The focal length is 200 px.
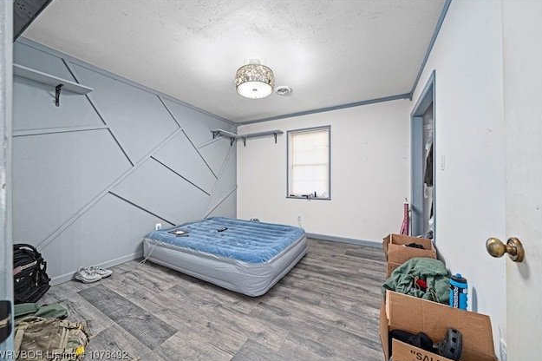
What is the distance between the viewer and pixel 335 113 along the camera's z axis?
384 centimetres

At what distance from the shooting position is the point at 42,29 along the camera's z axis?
1.89 meters

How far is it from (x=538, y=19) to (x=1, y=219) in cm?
135

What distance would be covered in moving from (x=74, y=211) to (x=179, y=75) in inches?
82.4

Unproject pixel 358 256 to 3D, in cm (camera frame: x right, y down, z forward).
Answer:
(132, 115, 303)

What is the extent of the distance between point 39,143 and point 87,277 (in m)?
1.50

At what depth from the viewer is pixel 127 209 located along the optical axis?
2.79m

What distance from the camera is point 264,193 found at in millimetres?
4609

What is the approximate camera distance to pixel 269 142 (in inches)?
179

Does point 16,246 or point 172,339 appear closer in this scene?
point 172,339

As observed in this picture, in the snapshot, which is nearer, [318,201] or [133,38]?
[133,38]

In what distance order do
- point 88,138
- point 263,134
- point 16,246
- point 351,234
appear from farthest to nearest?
point 263,134, point 351,234, point 88,138, point 16,246

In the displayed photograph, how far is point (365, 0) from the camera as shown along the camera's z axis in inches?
62.8

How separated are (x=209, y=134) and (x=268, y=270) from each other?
10.2ft

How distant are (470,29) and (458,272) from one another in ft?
5.10

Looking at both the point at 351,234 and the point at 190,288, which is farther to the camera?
the point at 351,234

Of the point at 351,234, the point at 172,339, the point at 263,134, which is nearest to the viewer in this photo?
the point at 172,339

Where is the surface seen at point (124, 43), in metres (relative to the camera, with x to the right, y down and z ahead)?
(-1.54, -1.44, 2.10)

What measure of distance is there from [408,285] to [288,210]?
114 inches

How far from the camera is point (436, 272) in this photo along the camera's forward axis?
1.44 meters

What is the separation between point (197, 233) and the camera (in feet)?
9.52

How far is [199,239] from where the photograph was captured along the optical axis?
2540mm

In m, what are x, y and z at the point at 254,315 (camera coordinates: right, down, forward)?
(-0.14, 1.16, 1.72)
